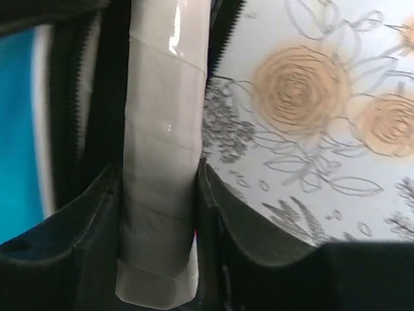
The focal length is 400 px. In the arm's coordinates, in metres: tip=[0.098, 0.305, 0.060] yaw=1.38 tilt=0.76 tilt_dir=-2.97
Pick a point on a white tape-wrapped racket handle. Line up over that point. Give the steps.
White tape-wrapped racket handle: pixel (165, 57)
Where the gripper would land: (159, 172)
Error right in the image ≈ 0.008 m
Error up in the image ≈ 0.042 m
Image right, in the arm's axes = (cos(yaw), sin(yaw)) = (cos(1.38), sin(1.38)) = (0.190, 0.982)
Image up, in the arm's axes = (-sin(yaw), cos(yaw)) = (-0.982, 0.190)
Move = error right × image right + error up × image up = 0.008 × (0.190, 0.982) + 0.042 × (-0.982, 0.190) = (-0.040, 0.016) m
New position = tip + move = (0.098, 0.305) + (-0.040, 0.016) = (0.058, 0.321) m
Length of the move = √((-0.040)² + 0.016²) = 0.043 m
Lined up to begin with (within 0.02 m)? 0.043 ≥ 0.02, so no
